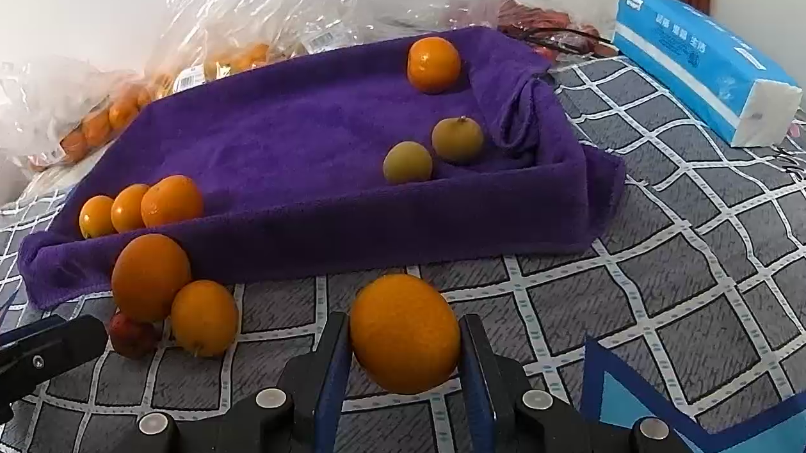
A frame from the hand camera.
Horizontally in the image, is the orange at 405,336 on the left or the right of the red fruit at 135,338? right
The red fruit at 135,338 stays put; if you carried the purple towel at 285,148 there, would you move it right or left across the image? left
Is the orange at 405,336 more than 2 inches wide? no
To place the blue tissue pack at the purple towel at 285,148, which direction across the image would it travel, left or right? left
